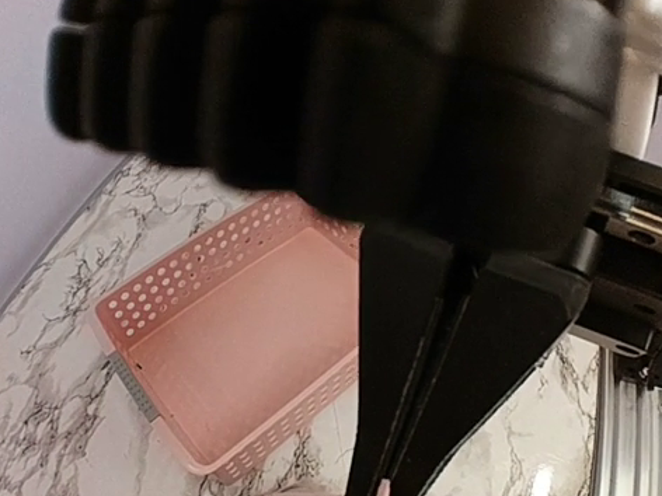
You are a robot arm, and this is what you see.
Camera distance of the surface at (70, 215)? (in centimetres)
62.7 cm
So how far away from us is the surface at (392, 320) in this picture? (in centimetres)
9.3 cm
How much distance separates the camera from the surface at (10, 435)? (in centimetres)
40.5 cm
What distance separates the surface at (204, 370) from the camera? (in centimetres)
45.9 cm
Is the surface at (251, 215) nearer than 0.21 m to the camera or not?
no
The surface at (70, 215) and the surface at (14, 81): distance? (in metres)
0.215 m
